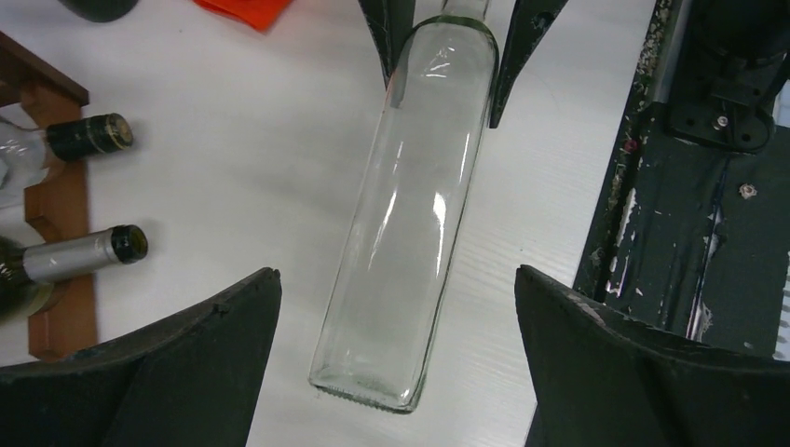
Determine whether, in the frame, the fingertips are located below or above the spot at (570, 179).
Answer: below
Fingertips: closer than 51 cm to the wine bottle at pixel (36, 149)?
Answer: yes
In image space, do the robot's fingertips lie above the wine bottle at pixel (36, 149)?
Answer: no
